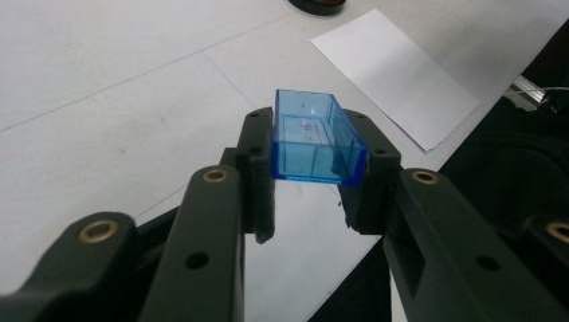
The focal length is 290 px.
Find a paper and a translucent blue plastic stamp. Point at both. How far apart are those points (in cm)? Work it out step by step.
Paper: pixel (377, 57), depth ≈ 28.6 cm
Translucent blue plastic stamp: pixel (330, 149), depth ≈ 8.6 cm
Difference across the image ≈ 12.7 cm
Depth difference = 28.6 - 8.6 = 20.0 cm
Straight-line distance = √(difference across the image² + depth difference²) = √(12.7² + 20.0²) = 23.7 cm
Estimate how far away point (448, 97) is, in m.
0.283
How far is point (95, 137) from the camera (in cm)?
18.3
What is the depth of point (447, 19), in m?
0.351
